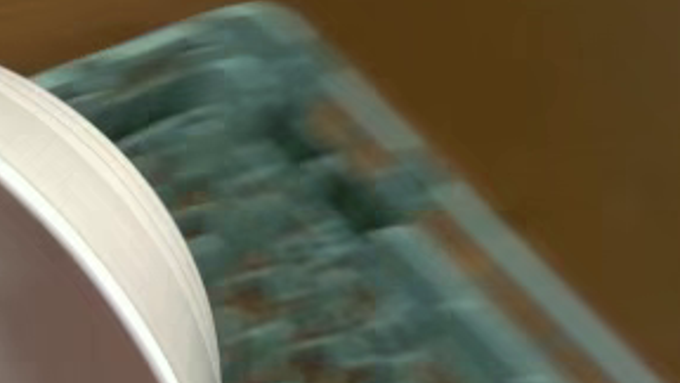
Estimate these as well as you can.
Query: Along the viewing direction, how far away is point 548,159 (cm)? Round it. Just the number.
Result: 59
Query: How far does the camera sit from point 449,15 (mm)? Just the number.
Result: 592
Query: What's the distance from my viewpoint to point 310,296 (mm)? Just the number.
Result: 453
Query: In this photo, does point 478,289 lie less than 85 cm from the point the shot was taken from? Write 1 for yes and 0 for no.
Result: 1
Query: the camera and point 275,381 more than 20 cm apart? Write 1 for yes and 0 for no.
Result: 1
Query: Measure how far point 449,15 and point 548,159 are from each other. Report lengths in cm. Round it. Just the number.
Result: 13
